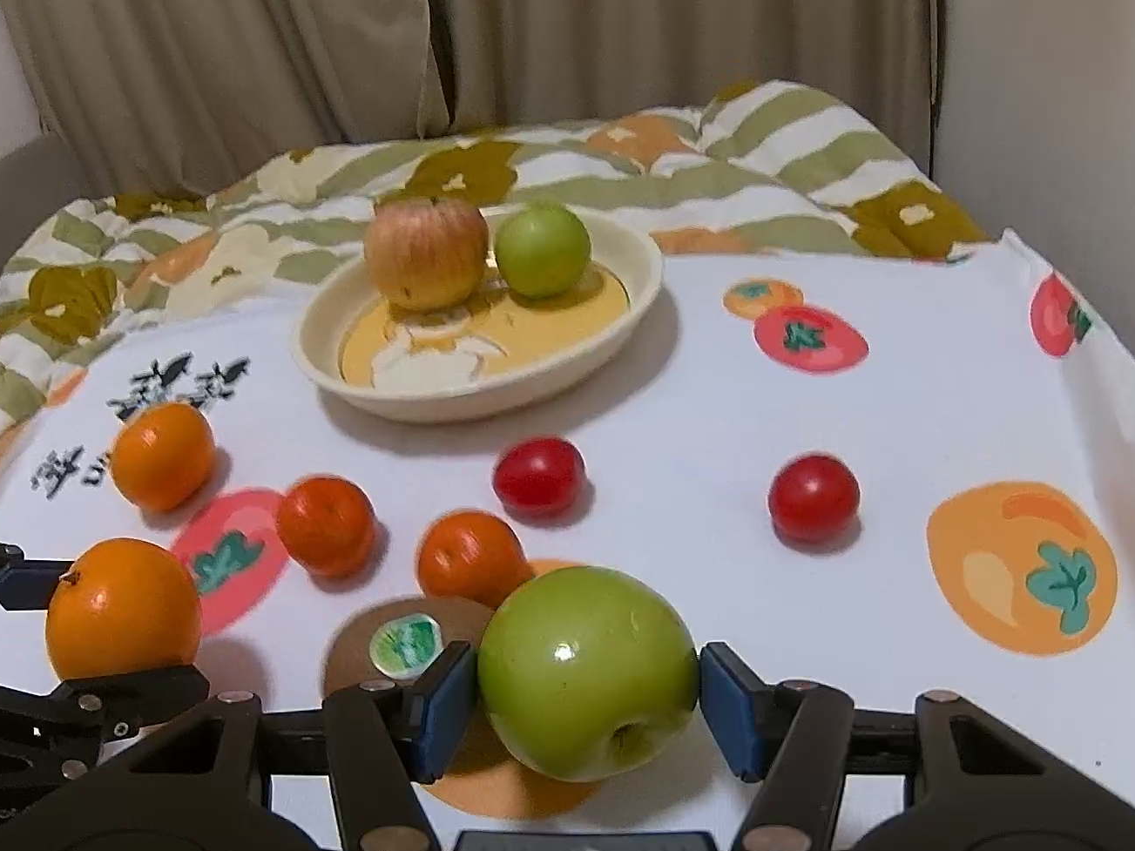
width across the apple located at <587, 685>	1.8 in
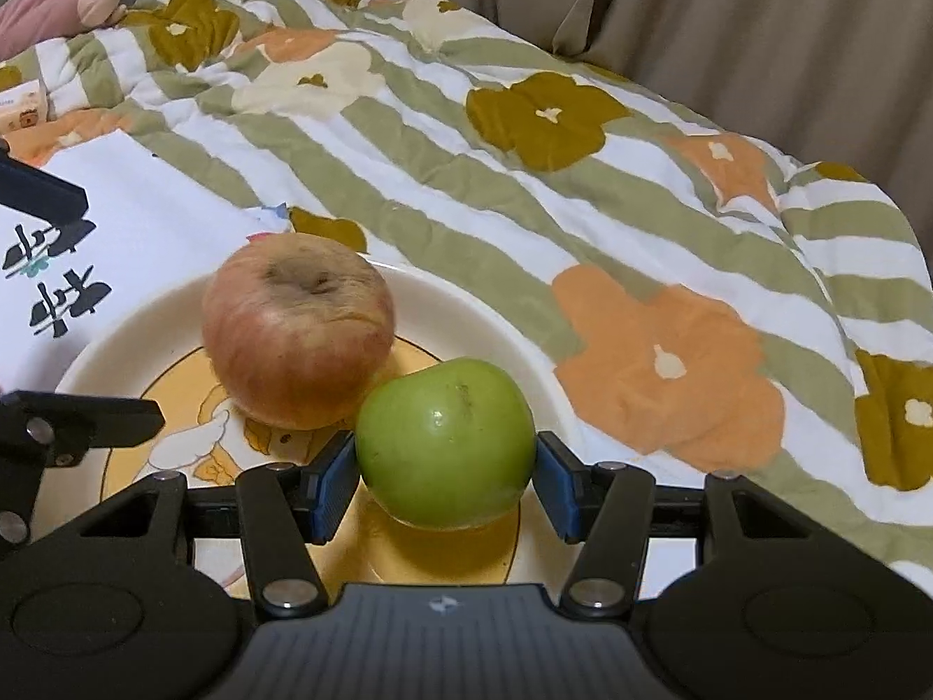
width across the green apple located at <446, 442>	1.8 in
